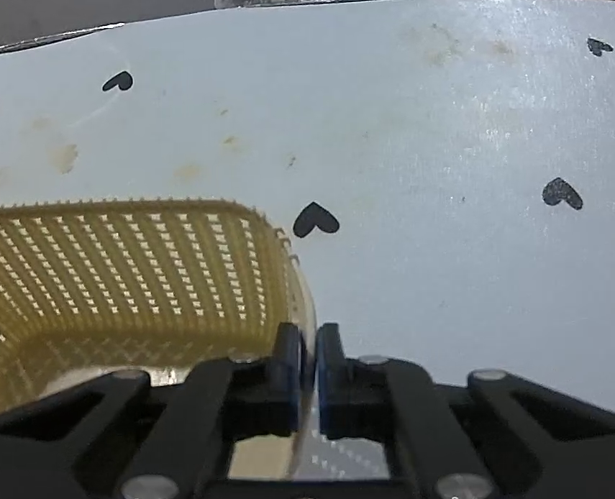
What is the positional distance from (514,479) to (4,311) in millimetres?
254

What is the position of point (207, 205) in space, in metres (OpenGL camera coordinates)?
(-0.037, 0.016, -0.195)

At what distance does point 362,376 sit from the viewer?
97mm

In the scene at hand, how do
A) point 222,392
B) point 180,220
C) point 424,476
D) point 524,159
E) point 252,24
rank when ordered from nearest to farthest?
point 424,476, point 222,392, point 180,220, point 524,159, point 252,24

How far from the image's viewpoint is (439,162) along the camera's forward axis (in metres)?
0.342

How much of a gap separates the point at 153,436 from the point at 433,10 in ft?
1.542

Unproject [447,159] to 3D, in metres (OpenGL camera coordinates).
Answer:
(0.093, 0.058, -0.342)

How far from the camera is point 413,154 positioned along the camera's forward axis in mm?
347

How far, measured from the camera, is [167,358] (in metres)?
0.257

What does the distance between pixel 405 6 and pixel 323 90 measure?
14.3 cm

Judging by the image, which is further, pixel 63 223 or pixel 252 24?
pixel 252 24

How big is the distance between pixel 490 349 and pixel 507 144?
15.4 cm

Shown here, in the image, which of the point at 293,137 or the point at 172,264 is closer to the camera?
the point at 172,264

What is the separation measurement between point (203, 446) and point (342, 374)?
0.125 ft

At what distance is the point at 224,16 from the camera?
1.519 feet

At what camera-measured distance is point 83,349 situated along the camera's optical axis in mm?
261

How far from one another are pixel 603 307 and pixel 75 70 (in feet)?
1.514

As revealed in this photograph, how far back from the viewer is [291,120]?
37.4cm

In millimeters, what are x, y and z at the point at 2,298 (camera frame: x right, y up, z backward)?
(-152, -27, -237)

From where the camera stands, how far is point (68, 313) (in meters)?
0.251

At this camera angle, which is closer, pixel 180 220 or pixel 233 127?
pixel 180 220

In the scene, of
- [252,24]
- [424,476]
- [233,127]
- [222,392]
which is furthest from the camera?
[252,24]

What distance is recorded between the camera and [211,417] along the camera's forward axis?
75mm
